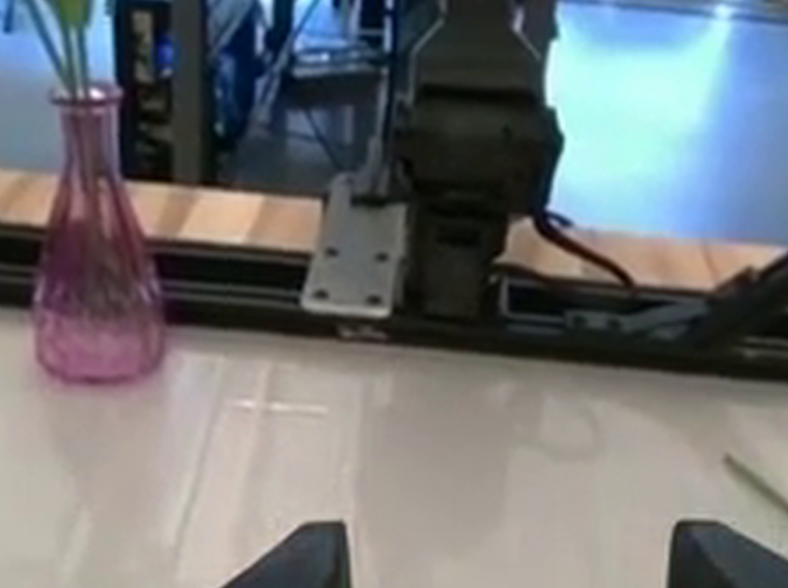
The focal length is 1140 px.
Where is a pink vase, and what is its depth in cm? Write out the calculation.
Position in the image: (96, 299)
Edges: (98, 85), (98, 383)
Size in the image = 383 - 85 = 298 px
Real size ≈ 15.1 cm
Distance = focal length × real size / size in the image = 1140 × 15.1 / 298 = 57.8 cm
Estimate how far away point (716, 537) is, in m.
0.101
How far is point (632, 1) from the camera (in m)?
4.840
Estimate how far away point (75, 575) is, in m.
0.467
